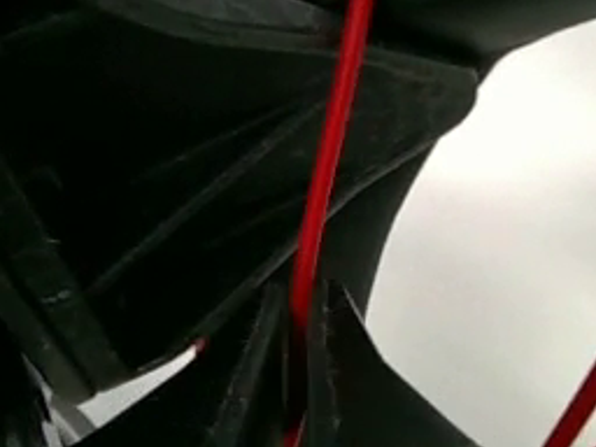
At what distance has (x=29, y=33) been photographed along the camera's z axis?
104mm

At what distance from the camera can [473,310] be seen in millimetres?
354

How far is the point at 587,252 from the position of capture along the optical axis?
1.054 ft

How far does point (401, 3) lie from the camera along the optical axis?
136 mm

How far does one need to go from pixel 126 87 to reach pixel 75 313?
3.1cm

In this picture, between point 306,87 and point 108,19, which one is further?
point 306,87

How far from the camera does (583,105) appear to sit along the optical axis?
328 millimetres

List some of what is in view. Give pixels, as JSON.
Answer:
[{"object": "thin red cable", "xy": [334, 140]}]

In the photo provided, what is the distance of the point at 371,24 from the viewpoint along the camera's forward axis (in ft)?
0.461

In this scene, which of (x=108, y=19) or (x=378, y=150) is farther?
(x=378, y=150)

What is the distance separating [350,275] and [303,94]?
52mm

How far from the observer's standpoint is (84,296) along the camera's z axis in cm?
12.4

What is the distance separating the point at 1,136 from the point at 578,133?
26.0 cm

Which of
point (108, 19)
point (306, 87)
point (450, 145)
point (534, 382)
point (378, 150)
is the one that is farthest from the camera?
point (450, 145)

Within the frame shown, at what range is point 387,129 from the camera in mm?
150

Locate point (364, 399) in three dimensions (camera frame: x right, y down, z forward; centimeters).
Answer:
(0.7, 1.8, 9.5)

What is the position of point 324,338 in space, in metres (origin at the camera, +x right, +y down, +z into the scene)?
(0.003, 0.014, 0.115)

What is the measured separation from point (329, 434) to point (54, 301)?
4.8 cm
